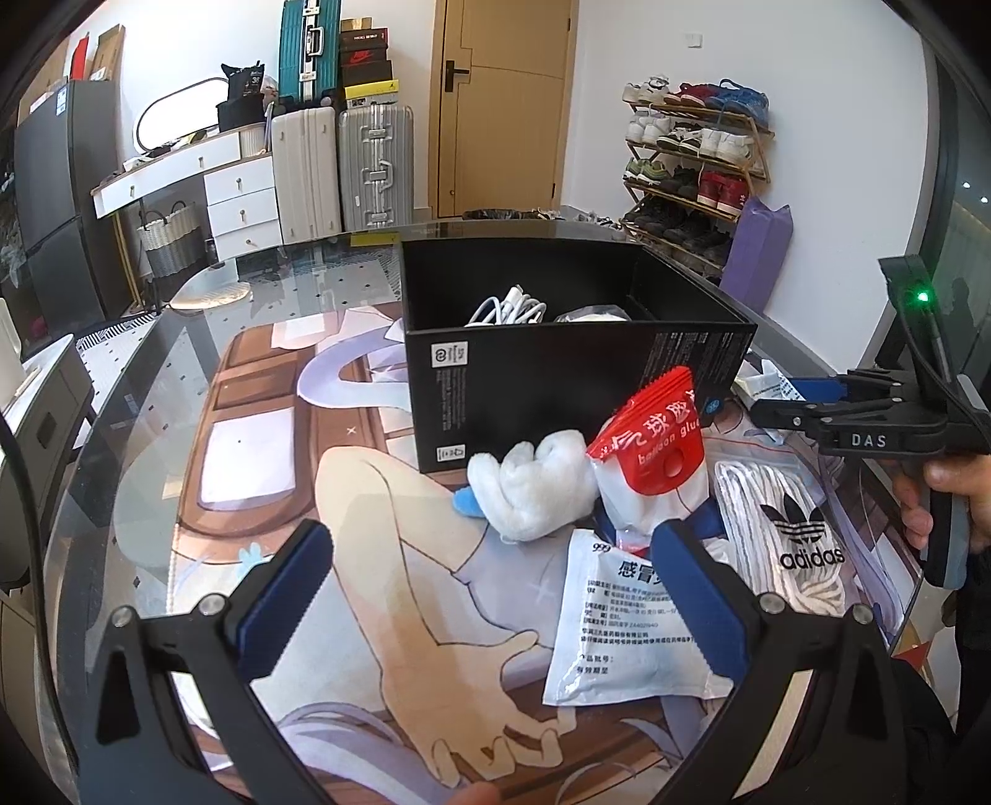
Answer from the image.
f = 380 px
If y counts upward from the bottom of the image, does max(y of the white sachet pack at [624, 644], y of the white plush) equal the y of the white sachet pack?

no

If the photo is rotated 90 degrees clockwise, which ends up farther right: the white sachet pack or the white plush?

the white plush

